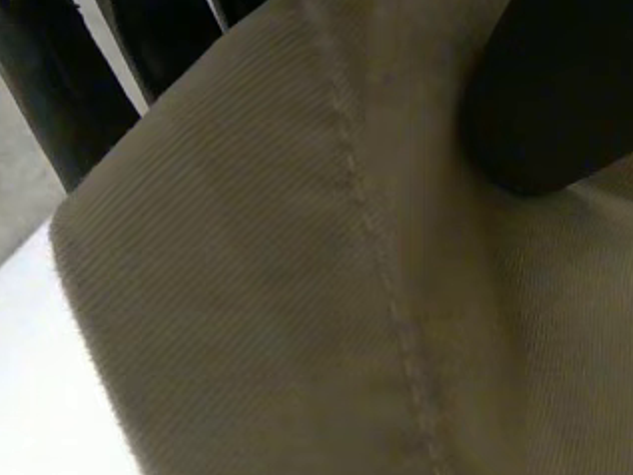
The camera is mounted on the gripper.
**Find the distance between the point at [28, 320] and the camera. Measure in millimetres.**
roughly 438 mm

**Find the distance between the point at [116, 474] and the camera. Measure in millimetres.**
roughly 300 mm

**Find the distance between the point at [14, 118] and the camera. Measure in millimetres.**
roughly 515 mm

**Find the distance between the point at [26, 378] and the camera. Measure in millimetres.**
roughly 392 mm

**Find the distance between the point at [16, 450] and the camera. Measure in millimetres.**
roughly 350 mm

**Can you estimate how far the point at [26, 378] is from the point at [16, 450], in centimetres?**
roughly 5.0 cm

